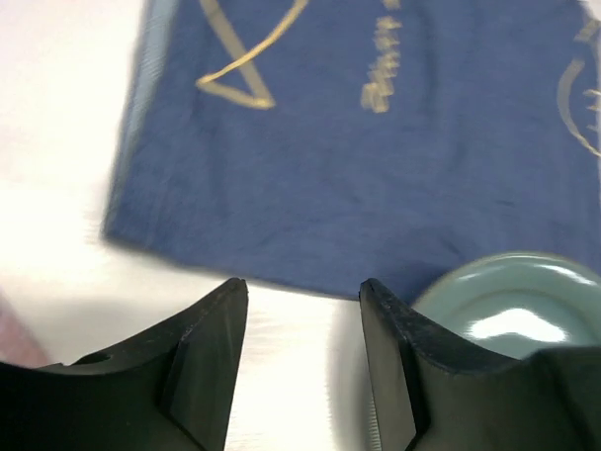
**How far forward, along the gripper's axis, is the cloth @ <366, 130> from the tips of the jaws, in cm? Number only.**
17.4

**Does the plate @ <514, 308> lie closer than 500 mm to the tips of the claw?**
yep

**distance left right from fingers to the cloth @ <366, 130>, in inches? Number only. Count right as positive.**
1.7

